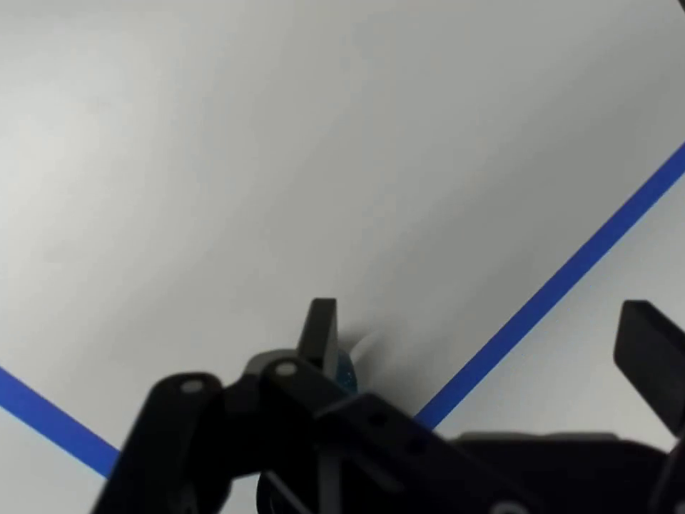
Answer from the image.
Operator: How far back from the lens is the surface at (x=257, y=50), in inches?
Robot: about 15.4 inches
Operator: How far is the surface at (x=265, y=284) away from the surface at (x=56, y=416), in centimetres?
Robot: about 18.6 centimetres
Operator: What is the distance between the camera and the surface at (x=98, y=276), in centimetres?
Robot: about 40.3 centimetres
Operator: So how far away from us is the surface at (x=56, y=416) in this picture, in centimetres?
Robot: about 41.6 centimetres
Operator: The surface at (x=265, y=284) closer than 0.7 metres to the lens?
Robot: yep
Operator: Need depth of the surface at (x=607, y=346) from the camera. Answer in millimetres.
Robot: about 496 millimetres
